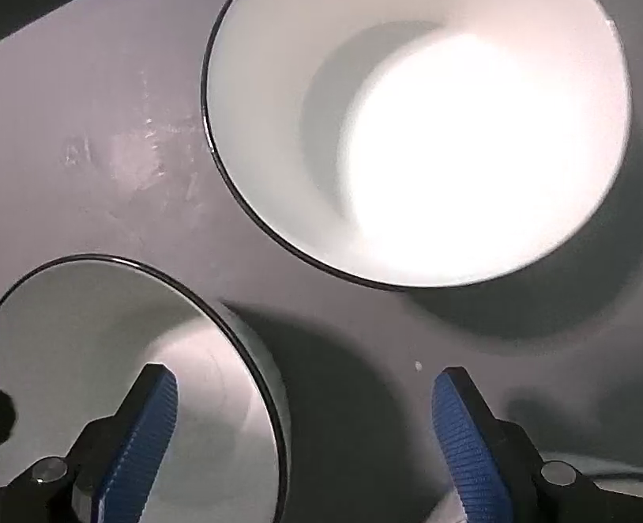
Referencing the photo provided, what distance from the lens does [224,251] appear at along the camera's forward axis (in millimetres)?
171

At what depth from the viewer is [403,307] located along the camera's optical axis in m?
0.159

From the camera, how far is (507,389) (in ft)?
0.500

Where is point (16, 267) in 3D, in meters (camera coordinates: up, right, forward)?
(-0.003, -0.136, 0.187)

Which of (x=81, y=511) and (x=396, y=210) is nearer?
(x=81, y=511)

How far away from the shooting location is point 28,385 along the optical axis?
0.458 ft

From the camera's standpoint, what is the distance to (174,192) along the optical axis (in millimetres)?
175

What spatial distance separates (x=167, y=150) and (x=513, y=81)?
127 mm

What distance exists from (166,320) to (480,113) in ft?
0.424

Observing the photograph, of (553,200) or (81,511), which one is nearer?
(81,511)

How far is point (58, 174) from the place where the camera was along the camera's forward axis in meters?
0.185

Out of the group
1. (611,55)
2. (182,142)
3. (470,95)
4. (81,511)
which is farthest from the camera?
(182,142)

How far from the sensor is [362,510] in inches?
6.25

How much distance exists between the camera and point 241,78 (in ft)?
0.413

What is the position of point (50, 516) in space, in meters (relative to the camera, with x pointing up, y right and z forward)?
(-0.041, -0.043, 0.062)

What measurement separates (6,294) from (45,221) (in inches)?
2.87

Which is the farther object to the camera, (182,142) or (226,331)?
(182,142)

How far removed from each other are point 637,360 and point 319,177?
0.130 metres

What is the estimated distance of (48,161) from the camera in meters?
0.187

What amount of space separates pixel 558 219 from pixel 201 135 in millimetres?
129

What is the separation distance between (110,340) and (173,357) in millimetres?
24

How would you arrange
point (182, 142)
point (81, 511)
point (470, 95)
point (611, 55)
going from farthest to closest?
point (182, 142)
point (470, 95)
point (611, 55)
point (81, 511)

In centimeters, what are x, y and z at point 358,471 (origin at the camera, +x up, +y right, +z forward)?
(-7.4, 1.3, 16.0)
